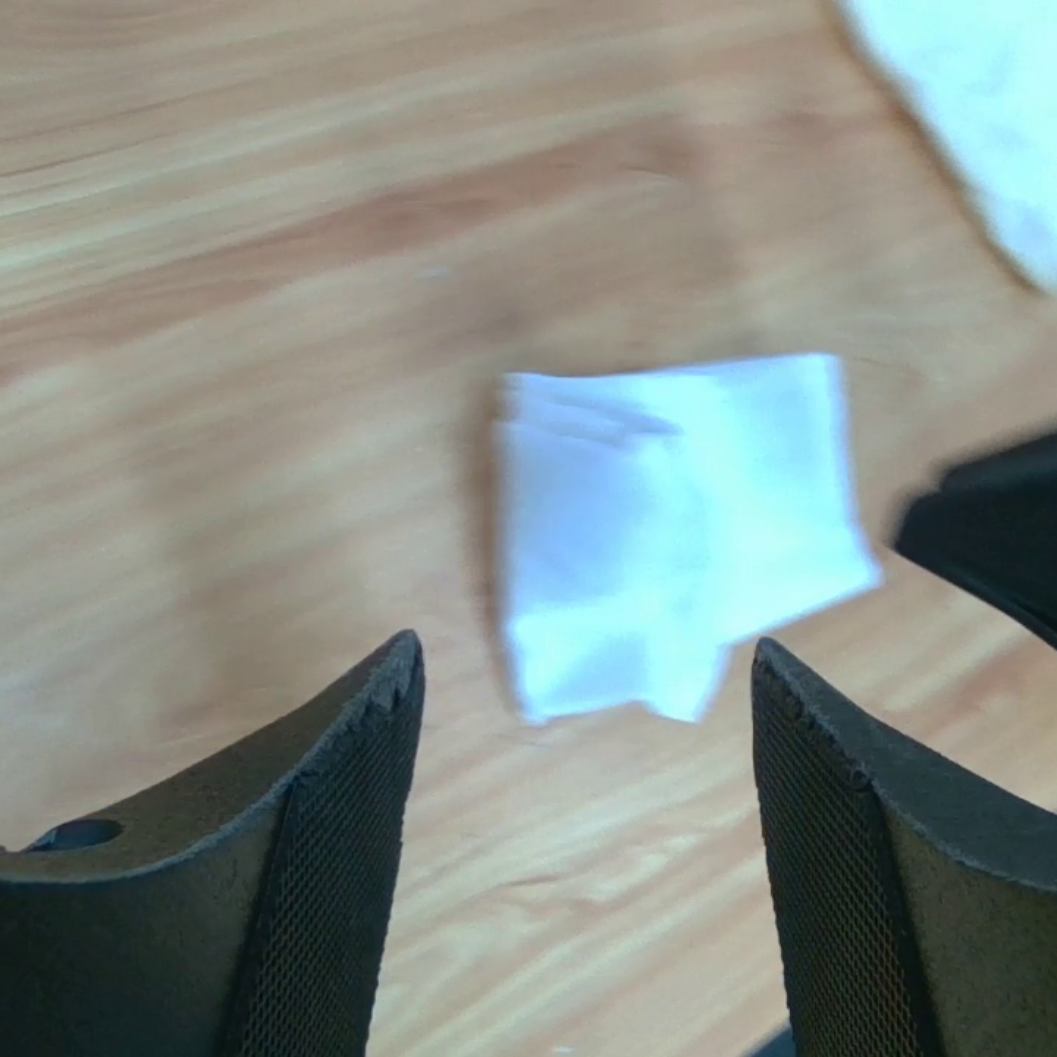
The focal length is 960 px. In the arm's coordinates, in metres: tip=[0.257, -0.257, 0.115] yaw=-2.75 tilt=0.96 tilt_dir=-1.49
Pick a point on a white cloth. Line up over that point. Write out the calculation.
White cloth: at (677, 511)
Where the gripper would land: (421, 618)
Offset right in the image ≈ 0.073 m
Offset up in the image ≈ 0.029 m
Image right, in the arm's axes = (cos(yaw), sin(yaw)) = (cos(-2.75), sin(-2.75)) = (-0.924, -0.382)
Image up, in the arm's axes = (-sin(yaw), cos(yaw)) = (0.382, -0.924)
Move = offset right × image right + offset up × image up = 0.073 × (-0.924, -0.382) + 0.029 × (0.382, -0.924) = (-0.056, -0.055) m
Target = tip + move = (0.257, -0.257) + (-0.056, -0.055) = (0.201, -0.312) m
Length of the move = √((-0.056)² + (-0.055)²) = 0.078 m
Lined up before the move (within 0.02 m)? 0.078 ≥ 0.02, so no
